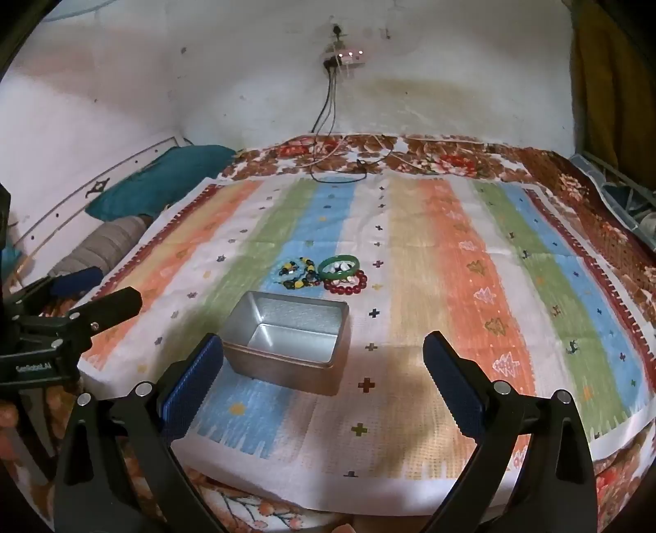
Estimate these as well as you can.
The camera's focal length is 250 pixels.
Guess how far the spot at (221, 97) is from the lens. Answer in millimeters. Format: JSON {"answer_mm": 967}
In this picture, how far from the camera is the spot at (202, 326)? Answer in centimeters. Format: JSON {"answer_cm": 36.1}
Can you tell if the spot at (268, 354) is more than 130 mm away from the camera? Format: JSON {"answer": true}
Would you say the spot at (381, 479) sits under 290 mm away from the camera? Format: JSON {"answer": true}
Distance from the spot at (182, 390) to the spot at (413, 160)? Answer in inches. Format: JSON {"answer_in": 37.6}
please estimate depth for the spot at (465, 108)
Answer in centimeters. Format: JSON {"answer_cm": 79.0}
